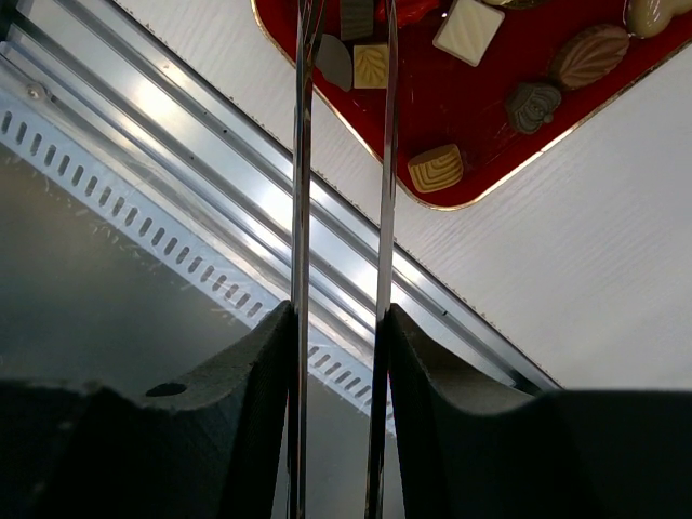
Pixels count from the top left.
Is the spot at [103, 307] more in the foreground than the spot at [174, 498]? no
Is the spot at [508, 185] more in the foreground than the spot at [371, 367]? yes
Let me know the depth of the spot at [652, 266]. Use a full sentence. The camera sees the spot at [652, 266] at a depth of 0.260 metres.
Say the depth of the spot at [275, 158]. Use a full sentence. The camera is separated from the spot at [275, 158] by 0.266 metres.
